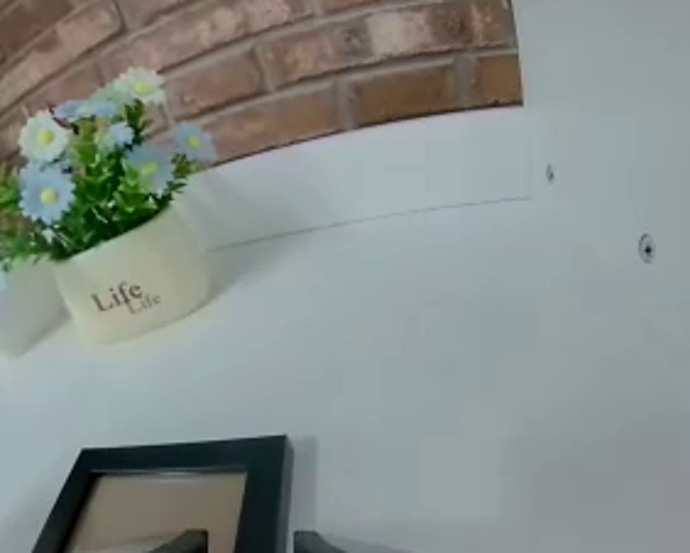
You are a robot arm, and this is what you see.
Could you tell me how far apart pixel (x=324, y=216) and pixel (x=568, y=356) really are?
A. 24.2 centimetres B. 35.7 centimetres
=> A.
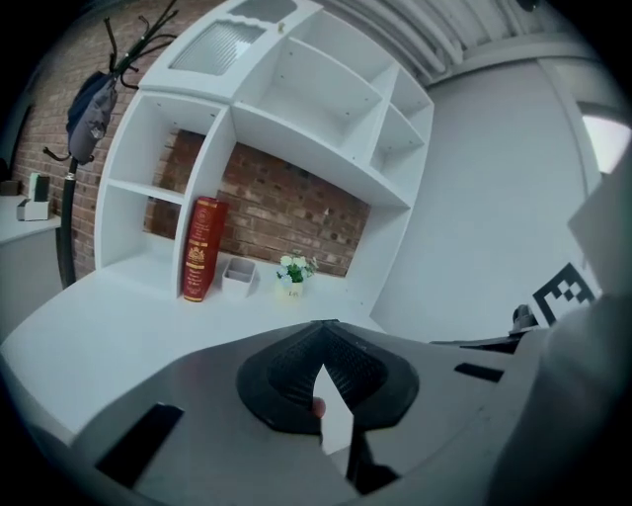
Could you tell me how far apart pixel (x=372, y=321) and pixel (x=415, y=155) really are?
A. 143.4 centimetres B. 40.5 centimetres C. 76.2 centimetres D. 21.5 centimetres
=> C.
